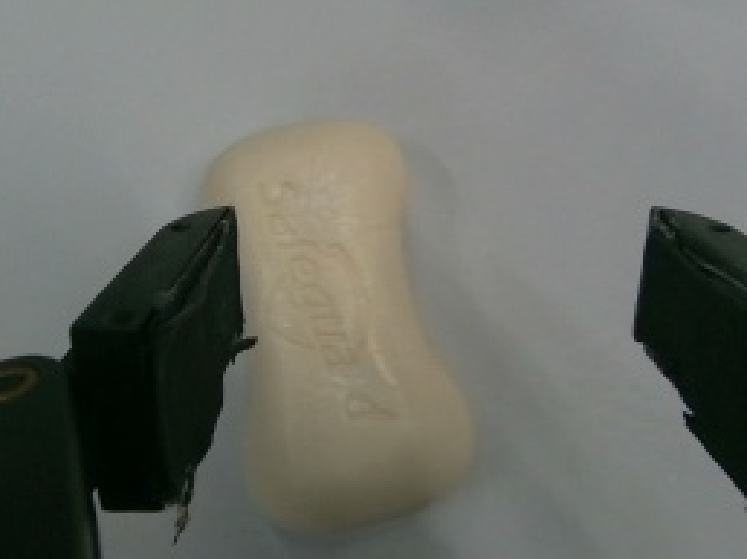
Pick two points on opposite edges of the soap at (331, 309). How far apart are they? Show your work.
Real size ~ 8.8 cm
Endpoints: (295, 127), (374, 519)
Size in pixels = sqrt((374 - 295)**2 + (519 - 127)**2) = 400 px
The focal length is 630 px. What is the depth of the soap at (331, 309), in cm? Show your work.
Depth = focal length * real size / size in pixels = 630 * 8.8 / 400 = 13.9 cm
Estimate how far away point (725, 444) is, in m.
0.077
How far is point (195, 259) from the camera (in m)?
0.082
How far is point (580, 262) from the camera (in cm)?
16.8
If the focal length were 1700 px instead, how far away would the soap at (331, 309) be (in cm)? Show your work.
Depth = focal length * real size / size in pixels = 1700 * 8.8 / 400 = 37.4 cm
